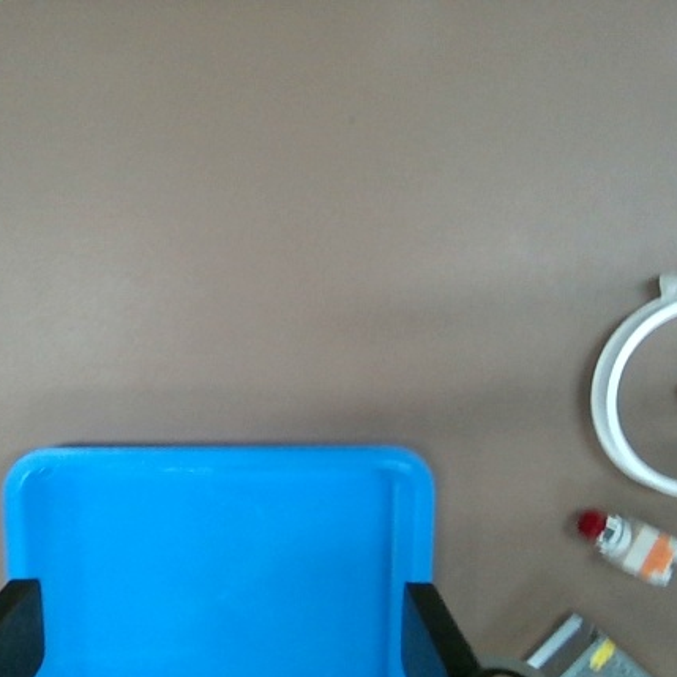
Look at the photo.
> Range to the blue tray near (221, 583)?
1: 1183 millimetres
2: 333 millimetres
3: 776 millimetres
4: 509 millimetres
4
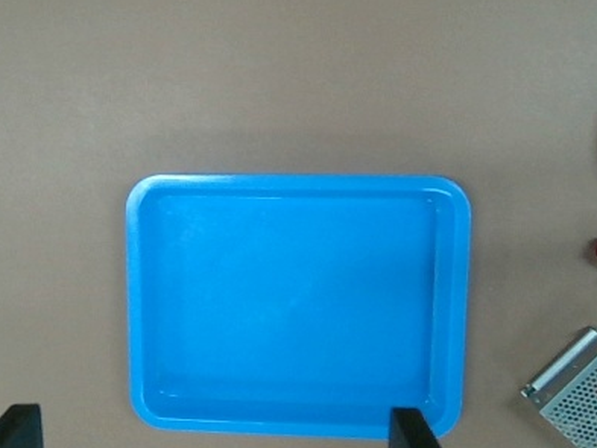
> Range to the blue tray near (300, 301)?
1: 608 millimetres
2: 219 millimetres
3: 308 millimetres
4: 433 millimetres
1
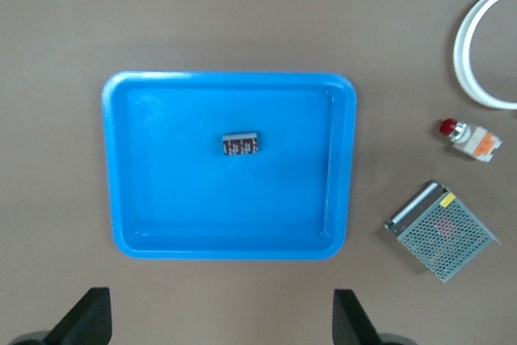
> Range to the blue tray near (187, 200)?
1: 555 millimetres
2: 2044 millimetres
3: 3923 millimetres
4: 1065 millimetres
1
